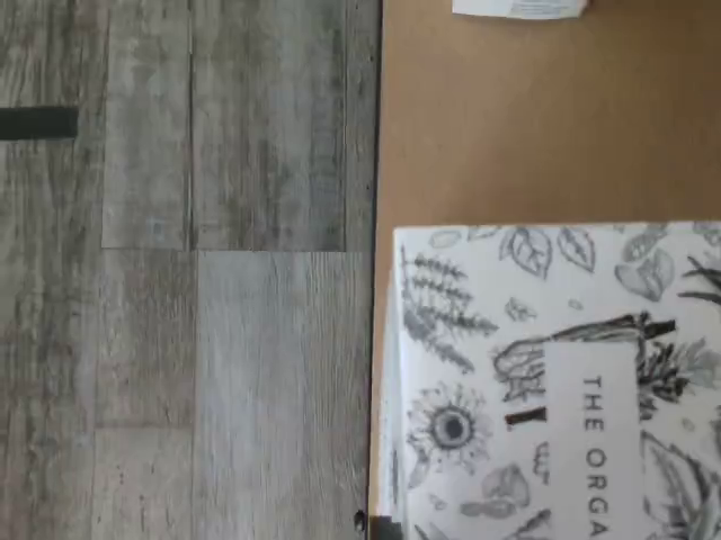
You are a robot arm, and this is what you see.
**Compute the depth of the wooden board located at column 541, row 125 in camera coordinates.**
Its depth is about 308 millimeters.

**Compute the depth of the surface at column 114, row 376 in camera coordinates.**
Its depth is about 373 millimeters.

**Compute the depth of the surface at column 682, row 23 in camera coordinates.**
Its depth is about 309 millimeters.

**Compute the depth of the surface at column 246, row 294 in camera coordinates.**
Its depth is about 377 millimeters.

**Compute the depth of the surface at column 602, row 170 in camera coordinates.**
Its depth is about 306 millimeters.

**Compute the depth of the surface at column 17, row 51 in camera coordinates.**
Its depth is about 385 millimeters.

